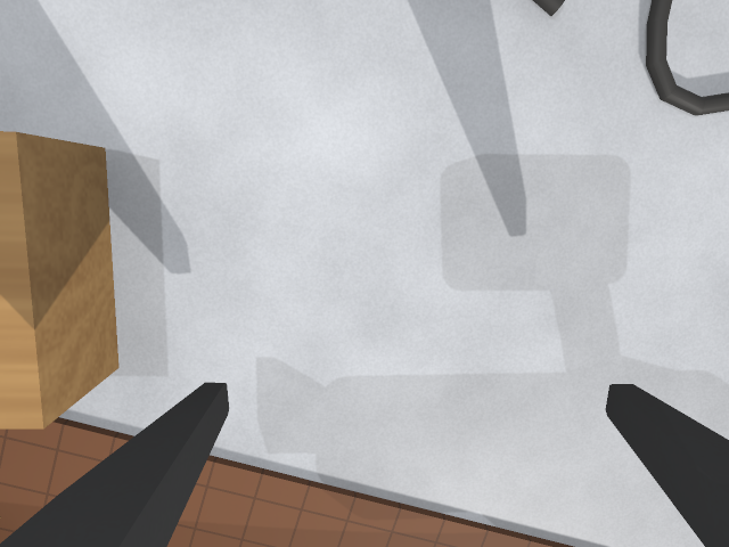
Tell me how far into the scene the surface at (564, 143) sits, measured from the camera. 12 cm
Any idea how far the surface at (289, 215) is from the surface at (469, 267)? 5 cm
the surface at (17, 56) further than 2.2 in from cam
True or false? true
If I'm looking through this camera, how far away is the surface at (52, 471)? 13 cm
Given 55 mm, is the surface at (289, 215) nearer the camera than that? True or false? false
